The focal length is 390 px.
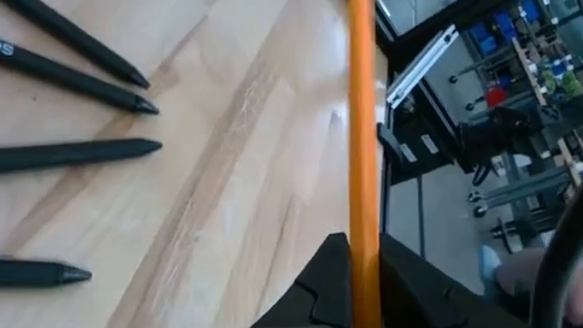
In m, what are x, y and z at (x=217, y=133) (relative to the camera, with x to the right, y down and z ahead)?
(-0.046, -0.019, 0.250)

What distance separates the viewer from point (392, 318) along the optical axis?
7.9cm

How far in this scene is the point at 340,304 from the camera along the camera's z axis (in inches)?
2.57

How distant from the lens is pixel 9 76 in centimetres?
17.0

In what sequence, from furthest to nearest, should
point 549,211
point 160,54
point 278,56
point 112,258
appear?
point 549,211 > point 278,56 > point 160,54 > point 112,258

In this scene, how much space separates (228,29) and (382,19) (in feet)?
1.23

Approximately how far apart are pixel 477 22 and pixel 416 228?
2.13 metres

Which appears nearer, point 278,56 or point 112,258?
point 112,258

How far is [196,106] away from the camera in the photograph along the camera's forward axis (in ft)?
0.81

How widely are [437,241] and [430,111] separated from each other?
2.30 metres

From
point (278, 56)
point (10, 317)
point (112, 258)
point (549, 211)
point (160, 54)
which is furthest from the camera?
point (549, 211)

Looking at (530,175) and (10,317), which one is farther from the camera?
(530,175)

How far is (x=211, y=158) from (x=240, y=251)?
0.189 ft

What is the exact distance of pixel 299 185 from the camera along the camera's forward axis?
0.29 metres

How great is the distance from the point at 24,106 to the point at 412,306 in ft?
0.57

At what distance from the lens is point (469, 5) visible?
0.53 meters

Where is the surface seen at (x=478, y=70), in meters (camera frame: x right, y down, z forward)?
(2.366, -1.180, 4.770)

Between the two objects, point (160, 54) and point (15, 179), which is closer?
point (15, 179)

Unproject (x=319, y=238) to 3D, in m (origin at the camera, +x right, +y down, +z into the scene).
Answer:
(0.021, 0.055, 0.288)

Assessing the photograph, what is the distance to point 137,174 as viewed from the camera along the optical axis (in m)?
0.20

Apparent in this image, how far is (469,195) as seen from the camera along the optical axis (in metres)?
3.83

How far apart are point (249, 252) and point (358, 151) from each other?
151 millimetres

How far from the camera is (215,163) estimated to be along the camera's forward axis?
238 millimetres
